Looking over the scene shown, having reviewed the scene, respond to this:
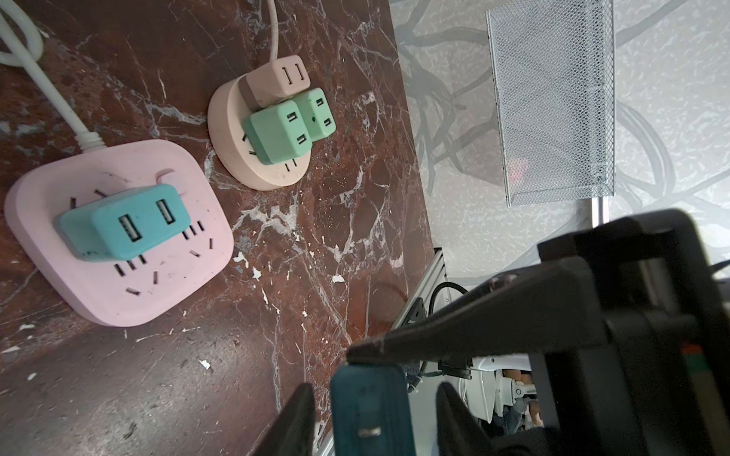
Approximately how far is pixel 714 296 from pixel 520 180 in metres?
0.604

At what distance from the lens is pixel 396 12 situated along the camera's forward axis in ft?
2.214

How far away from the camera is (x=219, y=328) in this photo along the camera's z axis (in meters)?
0.258

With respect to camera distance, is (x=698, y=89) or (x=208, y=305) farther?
(x=698, y=89)

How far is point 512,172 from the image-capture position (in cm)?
61.1

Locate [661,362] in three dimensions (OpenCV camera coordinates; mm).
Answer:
(70, 30, 65)

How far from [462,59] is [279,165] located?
0.548 metres

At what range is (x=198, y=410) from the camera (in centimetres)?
23.8

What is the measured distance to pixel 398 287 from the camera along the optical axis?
0.565m

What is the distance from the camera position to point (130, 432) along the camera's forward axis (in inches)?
7.88

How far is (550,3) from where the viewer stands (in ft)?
1.651

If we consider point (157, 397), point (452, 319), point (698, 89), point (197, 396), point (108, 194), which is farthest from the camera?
point (698, 89)

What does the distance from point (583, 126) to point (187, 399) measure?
0.712 meters

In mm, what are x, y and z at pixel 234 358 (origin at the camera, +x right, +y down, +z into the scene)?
(-118, 111, 267)

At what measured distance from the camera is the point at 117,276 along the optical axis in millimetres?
177

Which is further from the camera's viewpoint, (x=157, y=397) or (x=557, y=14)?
(x=557, y=14)

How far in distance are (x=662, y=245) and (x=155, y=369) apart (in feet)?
0.938

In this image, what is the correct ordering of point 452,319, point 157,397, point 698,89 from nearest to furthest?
point 452,319 → point 157,397 → point 698,89

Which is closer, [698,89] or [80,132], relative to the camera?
[80,132]

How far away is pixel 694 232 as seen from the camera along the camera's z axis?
0.226 ft

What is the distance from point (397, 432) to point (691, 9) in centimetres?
76.2

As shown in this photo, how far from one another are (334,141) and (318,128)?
0.472 ft

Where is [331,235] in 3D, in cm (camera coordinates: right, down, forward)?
(-4.5, 0.9, 40.1)
